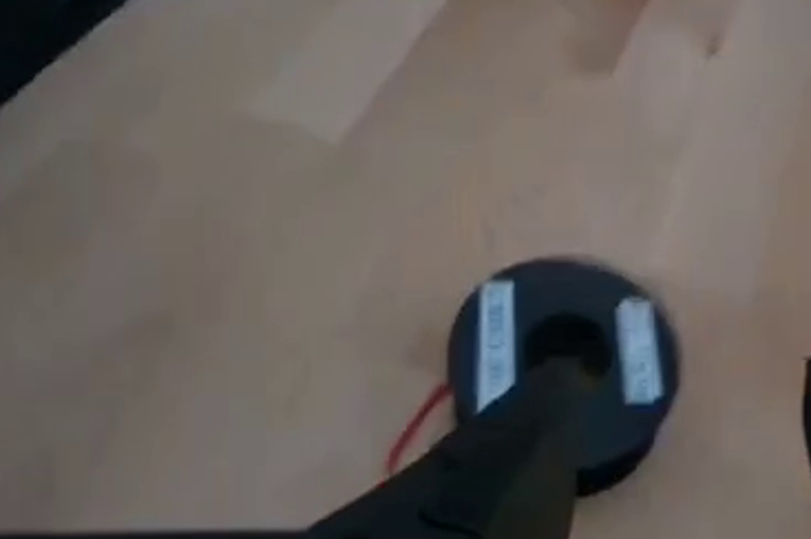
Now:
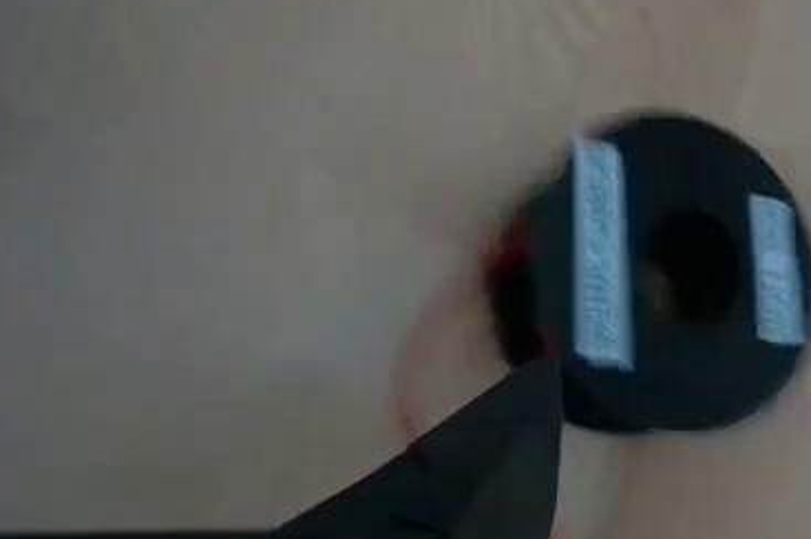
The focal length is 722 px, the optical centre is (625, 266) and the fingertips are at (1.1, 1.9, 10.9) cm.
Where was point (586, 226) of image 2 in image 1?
[487, 335]
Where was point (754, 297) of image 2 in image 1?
[621, 370]
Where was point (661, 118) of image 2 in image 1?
[550, 258]
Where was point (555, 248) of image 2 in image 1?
[463, 353]
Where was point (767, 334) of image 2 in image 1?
[632, 395]
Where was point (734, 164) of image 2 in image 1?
[601, 281]
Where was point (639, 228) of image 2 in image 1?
[523, 331]
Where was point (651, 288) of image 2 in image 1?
[567, 373]
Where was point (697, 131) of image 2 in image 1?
[572, 263]
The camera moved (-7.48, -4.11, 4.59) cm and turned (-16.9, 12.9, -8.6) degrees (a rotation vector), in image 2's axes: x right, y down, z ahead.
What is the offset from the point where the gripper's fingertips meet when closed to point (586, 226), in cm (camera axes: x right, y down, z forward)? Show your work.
Same point in image 1: (487, 335)
Lens distortion: small
Corrected for the turn = (487, 335) rotated by (16.9, -12.9, 8.6) degrees = (309, 80)
Shift in x = 309 - 586 = -277 px
Pixels from centre = 309 - 625 = -316 px
Depth = (focal length * move right - pixels from centre * move ahead) / shift = (722 * (-7.48) - (-316) * 4.59) / (-277) = (-5400.56 - (-1450.44)) / (-277) = -3950.12 / (-277) = 14.3 cm
Right of the camera = (x - centre x) * depth / focal length = (586 - 625) * 14.3 / 722 = -0.8 cm
Down from the camera = (y - centre y) * depth / focal length = (226 - 266) * 14.3 / 722 = -0.8 cm
Offset = (right, down, depth) - fingertips = (-0.8, -0.8, 14.3) - (1.1, 1.9, 10.9) = (-1.9, -2.7, 3.4) cm
If I closed now, would that point be between the fingertips? no
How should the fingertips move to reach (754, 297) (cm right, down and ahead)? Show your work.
Same point in image 1: (621, 370)
Lens distortion: small
Corrected for the turn = (621, 370) rotated by (16.9, -12.9, 8.6) degrees = (455, 141)
Shift in x = 455 - 754 = -299 px
Pixels from centre = 455 - 625 = -170 px
Depth = (focal length * move right - pixels from centre * move ahead) / shift = (722 * (-7.48) - (-170) * 4.59) / (-299) = (-5400.56 - (-780.3)) / (-299) = -4620.26 / (-299) = 15.5 cm
Right of the camera = (x - centre x) * depth / focal length = (754 - 625) * 15.5 / 722 = 2.8 cm
Down from the camera = (y - centre y) * depth / focal length = (297 - 266) * 15.5 / 722 = 0.7 cm
Offset = (right, down, depth) - fingertips = (2.8, 0.7, 15.5) - (1.1, 1.9, 10.9) = (1.7, -1.2, 4.6) cm
If I closed now, would that point be between the fingertips? no
